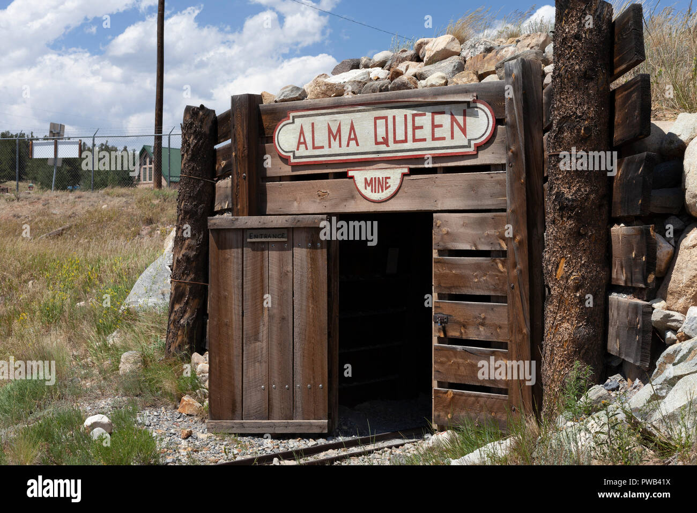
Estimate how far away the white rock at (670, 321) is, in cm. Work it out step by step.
Endpoints: (651, 317), (683, 322)
Physical size ≈ 24.5 cm
Apparent size = √((683 − 651)² + (322 − 317)²) = 32 px
Focal length ≈ 550 px
Distance from the camera = focal length × physical size / apparent size = 550 × 24.5 / 32 = 421.1 cm
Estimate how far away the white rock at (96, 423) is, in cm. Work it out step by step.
Endpoints: (83, 423), (112, 425)
Physical size ≈ 28.7 cm
Apparent size = √((112 − 83)² + (425 − 423)²) = 29 px
Distance from the camera = focal length × physical size / apparent size = 550 × 28.7 / 29 = 544.3 cm
